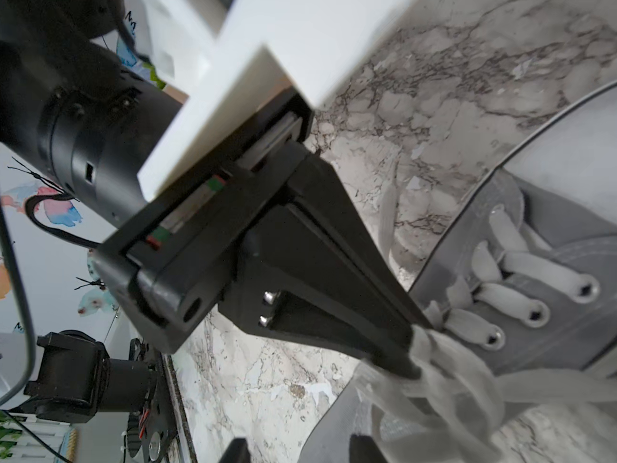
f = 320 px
the sneaker near (603, 250) offset from gripper (L/R): Right 10.4 cm.
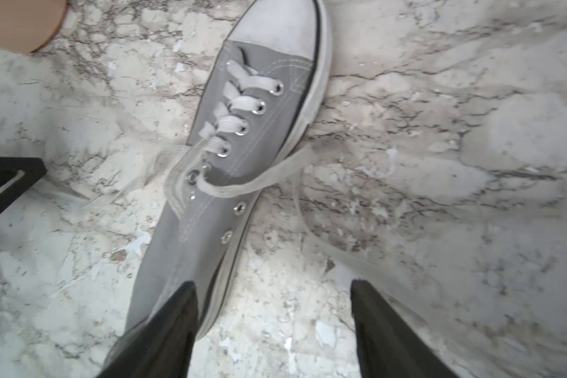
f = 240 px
the grey canvas sneaker near (238, 169) offset from gripper (L/R): Left 1.8 cm.
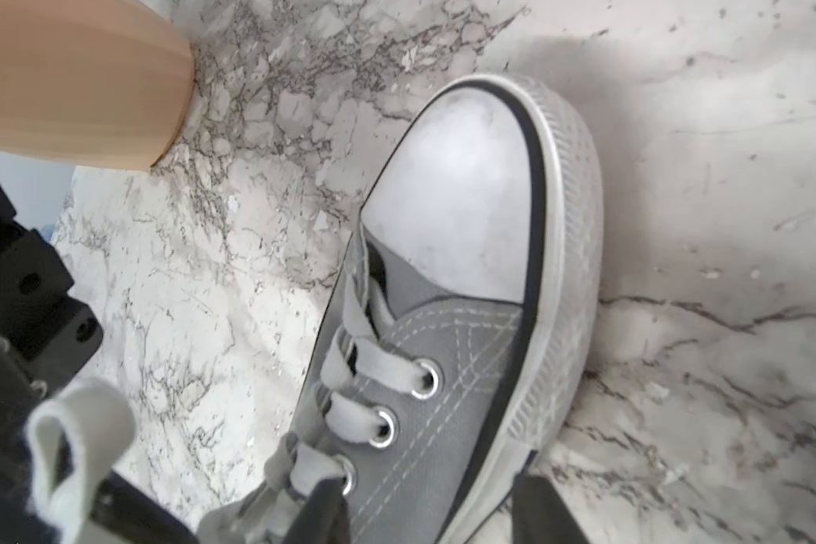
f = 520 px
the tan pot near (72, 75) offset from gripper (L/R): Left 21.3 cm.
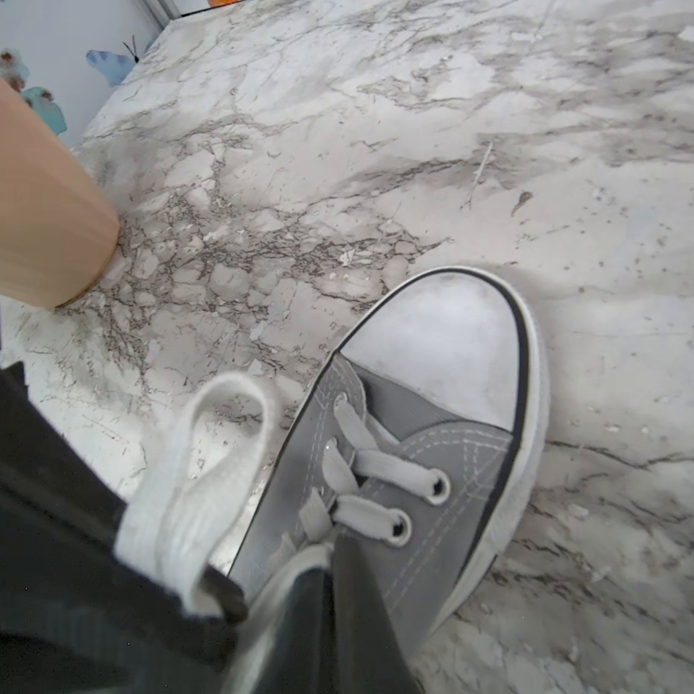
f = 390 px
the grey canvas near (444, 456) offset from gripper (L/R): Right 3.6 cm.
